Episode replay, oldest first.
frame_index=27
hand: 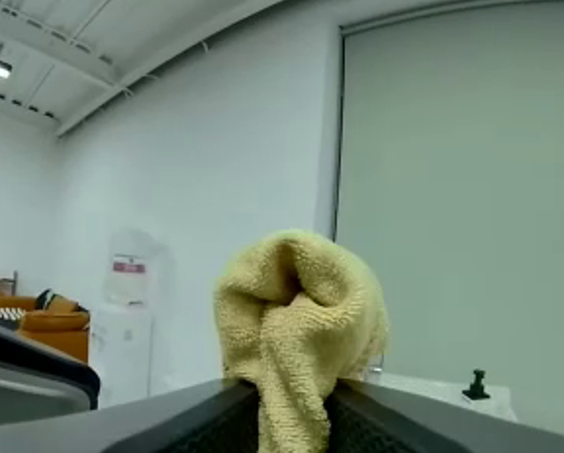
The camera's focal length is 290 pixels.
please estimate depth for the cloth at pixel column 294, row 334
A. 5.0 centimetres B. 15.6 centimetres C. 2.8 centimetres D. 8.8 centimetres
D. 8.8 centimetres
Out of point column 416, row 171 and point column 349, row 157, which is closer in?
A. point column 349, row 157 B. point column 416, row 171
B. point column 416, row 171
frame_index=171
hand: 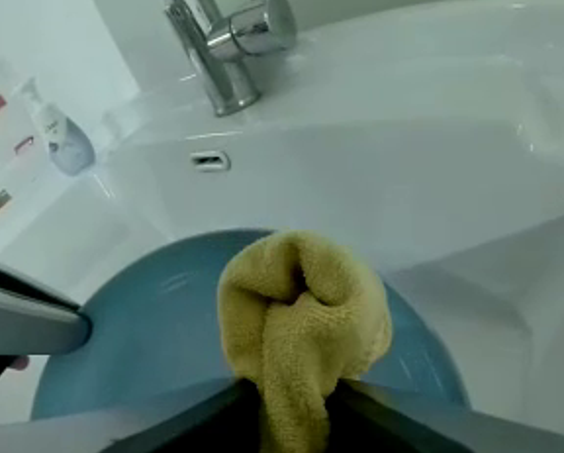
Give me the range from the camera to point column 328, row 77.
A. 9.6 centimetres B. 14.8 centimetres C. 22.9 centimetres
C. 22.9 centimetres
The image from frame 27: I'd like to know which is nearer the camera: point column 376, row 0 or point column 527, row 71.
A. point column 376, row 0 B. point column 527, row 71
B. point column 527, row 71
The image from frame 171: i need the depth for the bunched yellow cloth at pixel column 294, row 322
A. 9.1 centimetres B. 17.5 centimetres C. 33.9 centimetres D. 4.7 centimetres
A. 9.1 centimetres
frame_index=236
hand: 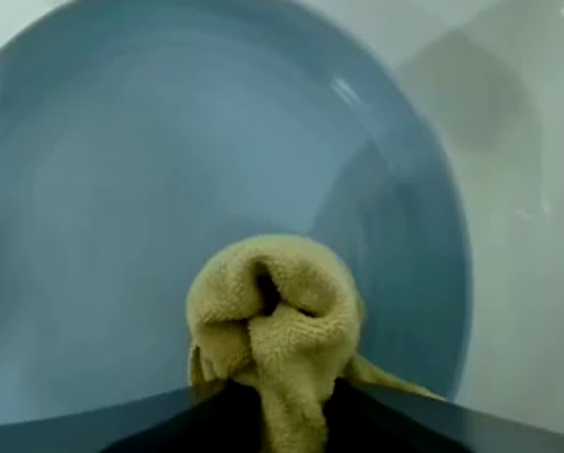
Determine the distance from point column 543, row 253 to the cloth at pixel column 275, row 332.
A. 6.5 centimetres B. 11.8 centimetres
B. 11.8 centimetres
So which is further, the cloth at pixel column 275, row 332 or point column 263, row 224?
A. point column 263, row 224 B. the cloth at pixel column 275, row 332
A. point column 263, row 224
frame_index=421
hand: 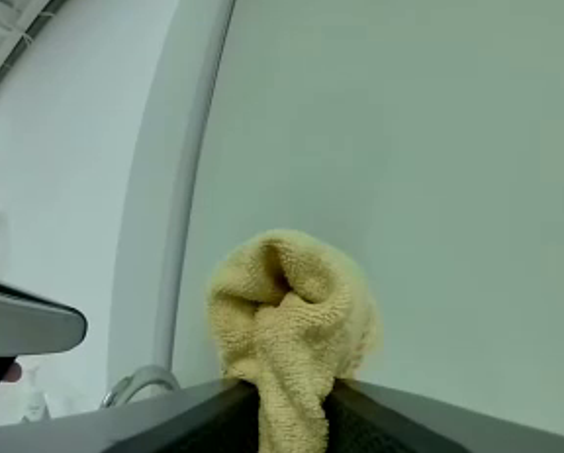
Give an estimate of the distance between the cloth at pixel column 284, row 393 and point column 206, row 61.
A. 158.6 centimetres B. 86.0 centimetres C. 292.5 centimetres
B. 86.0 centimetres
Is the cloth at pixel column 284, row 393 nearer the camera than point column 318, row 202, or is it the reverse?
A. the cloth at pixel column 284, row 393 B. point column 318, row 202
A. the cloth at pixel column 284, row 393
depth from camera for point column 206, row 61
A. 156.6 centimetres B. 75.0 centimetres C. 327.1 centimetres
B. 75.0 centimetres
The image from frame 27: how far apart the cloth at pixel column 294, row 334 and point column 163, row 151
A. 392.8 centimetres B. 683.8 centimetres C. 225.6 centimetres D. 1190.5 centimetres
C. 225.6 centimetres
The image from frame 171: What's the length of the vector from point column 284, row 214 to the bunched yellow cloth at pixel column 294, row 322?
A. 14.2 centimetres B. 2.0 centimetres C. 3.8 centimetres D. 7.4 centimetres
A. 14.2 centimetres
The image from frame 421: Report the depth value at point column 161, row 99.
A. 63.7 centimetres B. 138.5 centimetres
A. 63.7 centimetres
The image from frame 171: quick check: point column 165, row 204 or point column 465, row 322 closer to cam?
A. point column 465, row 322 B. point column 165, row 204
A. point column 465, row 322
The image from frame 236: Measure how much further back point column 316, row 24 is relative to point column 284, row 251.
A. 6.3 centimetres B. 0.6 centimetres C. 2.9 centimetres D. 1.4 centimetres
C. 2.9 centimetres
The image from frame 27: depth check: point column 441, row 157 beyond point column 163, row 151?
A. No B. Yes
A. No
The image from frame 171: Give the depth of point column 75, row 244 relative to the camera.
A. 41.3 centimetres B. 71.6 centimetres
A. 41.3 centimetres
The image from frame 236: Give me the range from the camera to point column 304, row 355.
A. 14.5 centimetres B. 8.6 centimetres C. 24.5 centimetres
B. 8.6 centimetres
